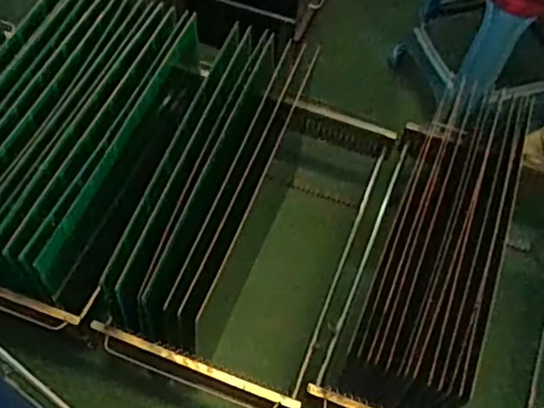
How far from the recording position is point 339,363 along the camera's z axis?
1.094 m

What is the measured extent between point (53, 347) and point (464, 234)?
2.894 feet

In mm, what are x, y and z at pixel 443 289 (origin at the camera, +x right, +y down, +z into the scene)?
(289, 154, 1020)

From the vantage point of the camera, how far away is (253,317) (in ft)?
4.896

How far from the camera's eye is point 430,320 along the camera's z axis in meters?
1.018

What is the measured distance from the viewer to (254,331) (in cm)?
148.3

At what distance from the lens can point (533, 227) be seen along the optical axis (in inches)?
63.23

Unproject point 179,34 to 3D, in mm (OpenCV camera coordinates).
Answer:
(-201, -344, 1321)

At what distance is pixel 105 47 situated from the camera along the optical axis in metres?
1.294

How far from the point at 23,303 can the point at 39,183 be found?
0.751 feet

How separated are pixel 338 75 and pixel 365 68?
87 millimetres

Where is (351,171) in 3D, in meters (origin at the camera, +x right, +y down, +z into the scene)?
(0.197, -0.068, 1.568)

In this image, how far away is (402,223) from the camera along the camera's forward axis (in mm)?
1167

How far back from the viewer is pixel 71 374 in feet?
4.135

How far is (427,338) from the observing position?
3.316 ft

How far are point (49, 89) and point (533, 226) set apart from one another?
122.6 centimetres
